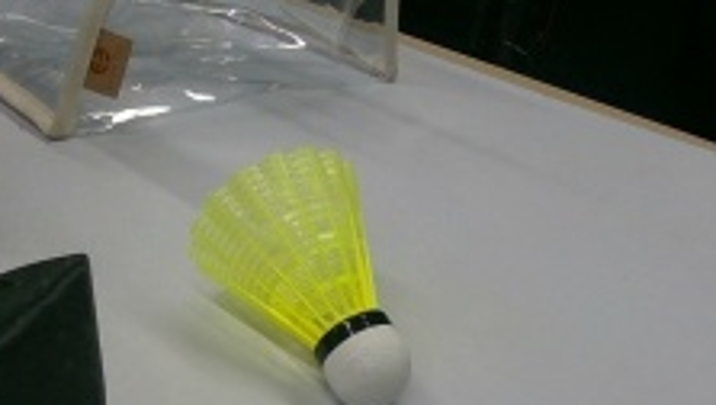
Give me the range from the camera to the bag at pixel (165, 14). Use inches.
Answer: It's 15.7 inches away.
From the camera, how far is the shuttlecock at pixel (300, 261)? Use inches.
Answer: Its depth is about 8.7 inches.
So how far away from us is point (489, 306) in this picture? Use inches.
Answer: Looks like 10.7 inches.
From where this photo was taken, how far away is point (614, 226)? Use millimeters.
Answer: 348 millimeters.
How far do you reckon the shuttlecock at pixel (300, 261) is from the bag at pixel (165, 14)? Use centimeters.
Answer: 23.4 centimeters or so.
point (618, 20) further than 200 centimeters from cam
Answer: no
